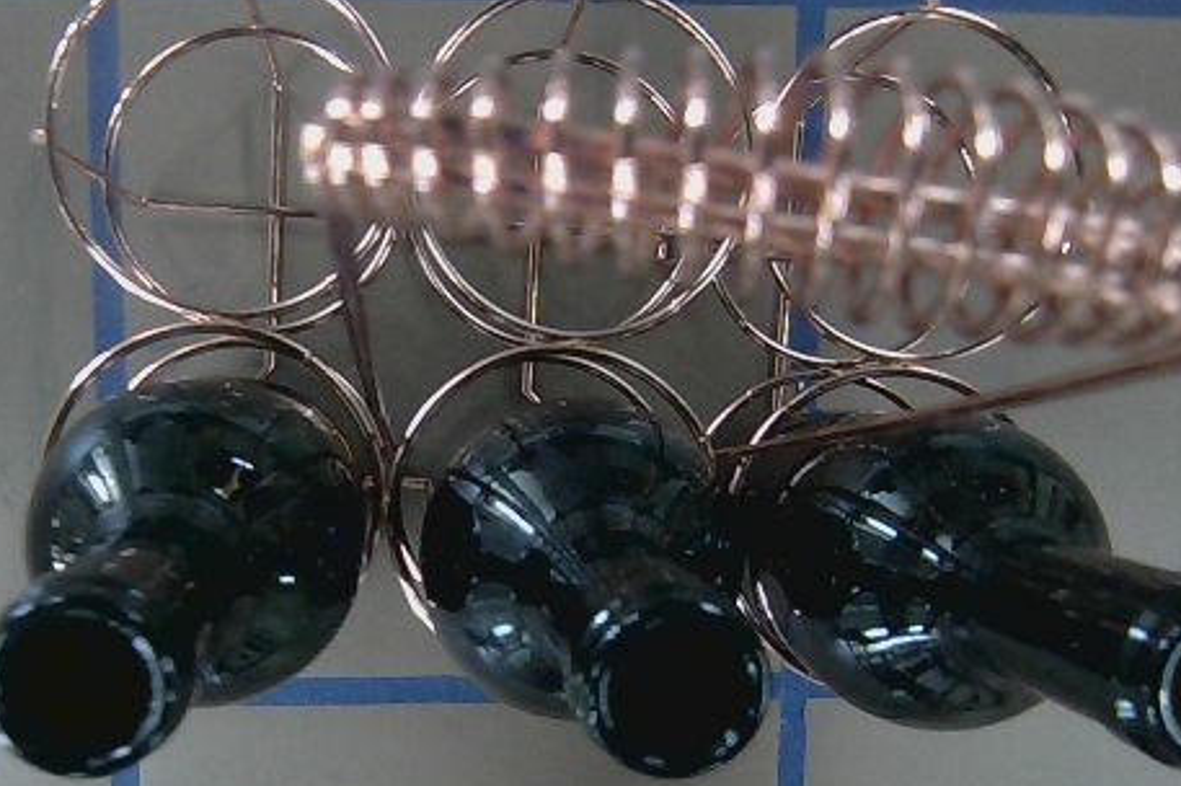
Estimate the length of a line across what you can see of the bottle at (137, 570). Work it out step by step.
True size ~ 6.6 cm
Opposite edges: (27, 537), (334, 630)
Size in the image = sqrt((334 - 27)**2 + (630 - 537)**2) = 321 px
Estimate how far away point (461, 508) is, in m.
0.261
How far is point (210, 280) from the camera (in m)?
0.401
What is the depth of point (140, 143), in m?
0.395
